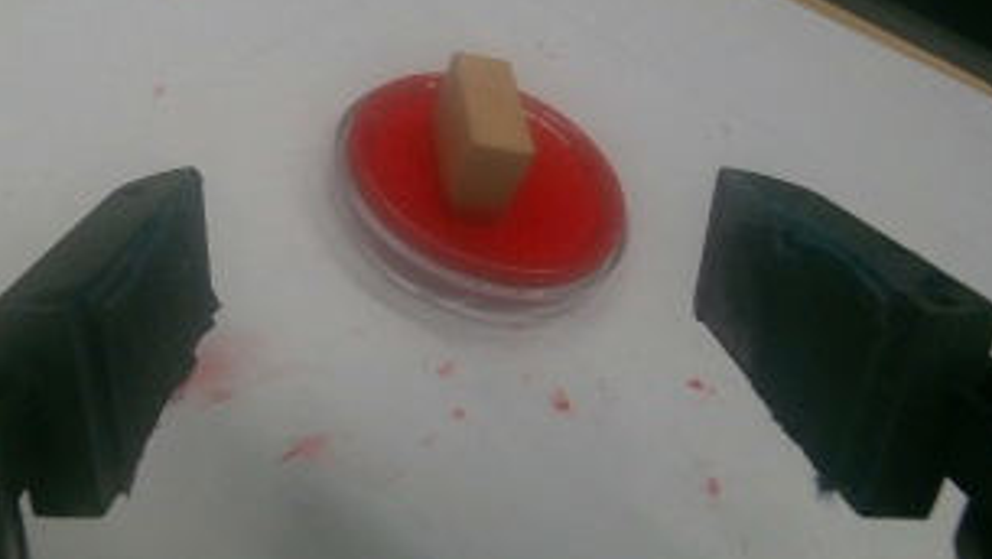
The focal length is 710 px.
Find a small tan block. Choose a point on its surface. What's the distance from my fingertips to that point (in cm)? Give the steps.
Where the fingertips would meet: at (454, 232), depth ~ 11.2 cm
Small tan block: at (482, 138), depth ~ 15.4 cm
Ahead = object depth - fingertip depth = 15.4 - 11.2 = 4.2 cm
Right of the fingertips ~ 0.9 cm
Down from the fingertips ~ -1.8 cm
Total distance = sqrt(ahead**2 + right**2 + down**2) = sqrt(4.2**2 + 0.9**2 + (-1.8)**2) = 4.7 cm
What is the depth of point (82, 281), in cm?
6.7
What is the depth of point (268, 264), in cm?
16.3
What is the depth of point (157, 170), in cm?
17.4
